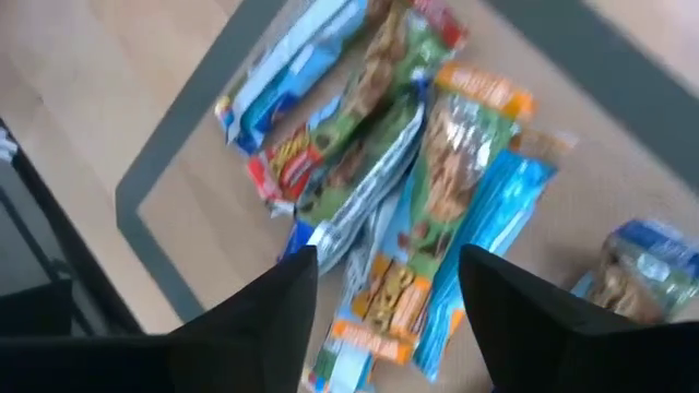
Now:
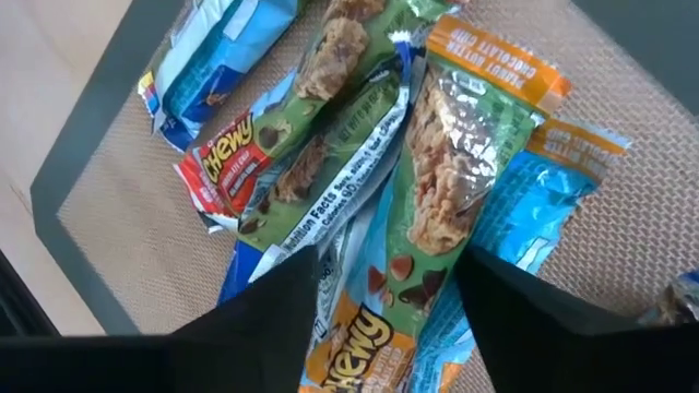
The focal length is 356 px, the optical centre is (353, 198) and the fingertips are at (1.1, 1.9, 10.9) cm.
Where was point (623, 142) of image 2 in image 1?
[572, 141]
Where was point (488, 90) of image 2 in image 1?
[480, 109]
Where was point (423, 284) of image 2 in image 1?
[436, 241]
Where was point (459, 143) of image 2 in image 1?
[459, 146]
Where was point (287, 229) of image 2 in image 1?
[335, 208]
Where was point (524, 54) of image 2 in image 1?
[504, 84]
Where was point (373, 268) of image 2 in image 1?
[400, 232]
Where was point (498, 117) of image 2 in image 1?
[487, 127]
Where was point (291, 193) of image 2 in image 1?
[339, 181]
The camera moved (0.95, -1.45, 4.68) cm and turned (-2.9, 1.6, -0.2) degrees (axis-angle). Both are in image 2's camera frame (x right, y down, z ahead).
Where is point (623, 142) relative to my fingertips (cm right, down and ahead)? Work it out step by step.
In image 1: (572, 141)
Lens distortion: small
Corrected for the turn = (572, 141) rotated by (2.9, -1.6, 0.2) degrees = (561, 124)
Parallax in x = 561 − 623 = -62 px
Pixels from centre = 561 − 353 = 208 px
Depth = (focal length × move right − pixels from centre × move ahead) ÷ parallax = (356 × 0.95 − 208 × 4.68) ÷ (-62) = (338.2 − 973.44) ÷ (-62) = -635.24 ÷ (-62) = 10.2 cm
Right of the camera = (x − centre x) × depth ÷ focal length = (623 − 353) × 10.2 ÷ 356 = 7.7 cm
Down from the camera = (y − centre y) × depth ÷ focal length = (142 − 198) × 10.2 ÷ 356 = -1.6 cm
Offset = (right, down, depth) − fingertips = (7.7, -1.6, 10.2) − (1.1, 1.9, 10.9) = (6.6, -3.5, -0.7) cm
Between the fingers? no
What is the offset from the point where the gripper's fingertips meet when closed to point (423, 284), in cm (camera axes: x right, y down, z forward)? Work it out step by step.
In image 1: (436, 241)
Lens distortion: small
Corrected for the turn = (436, 241) rotated by (2.9, -1.6, 0.2) degrees = (425, 223)
Parallax in y = 223 − 284 = -61 px
Pixels from centre = 223 − 198 = 25 px
Depth = (focal length × move down − pixels from centre × move ahead) ÷ parallax = (356 × (-1.45) − 25 × 4.68) ÷ (-61) = (-516.2 − 117) ÷ (-61) = -633.2 ÷ (-61) = 10.4 cm
Right of the camera = (x − centre x) × depth ÷ focal length = (423 − 353) × 10.4 ÷ 356 = 2.0 cm
Down from the camera = (y − centre y) × depth ÷ focal length = (284 − 198) × 10.4 ÷ 356 = 2.5 cm
Offset = (right, down, depth) − fingertips = (2.0, 2.5, 10.4) − (1.1, 1.9, 10.9) = (0.9, 0.6, -0.5) cm
Between the fingers? yes
